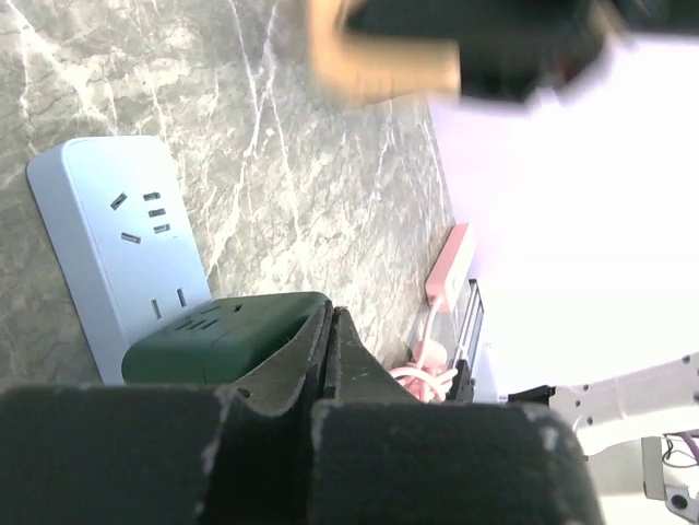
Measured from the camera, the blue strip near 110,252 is 14.8 centimetres away.
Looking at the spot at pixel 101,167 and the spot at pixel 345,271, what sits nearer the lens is the spot at pixel 101,167.
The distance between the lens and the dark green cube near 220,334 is 13.7 centimetres.
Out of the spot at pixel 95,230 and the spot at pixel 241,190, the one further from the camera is the spot at pixel 241,190.
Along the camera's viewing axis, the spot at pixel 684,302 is 65.0 centimetres out.
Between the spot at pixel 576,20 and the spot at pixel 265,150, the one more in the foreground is the spot at pixel 576,20.
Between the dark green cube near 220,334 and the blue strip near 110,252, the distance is 5.1 centimetres.
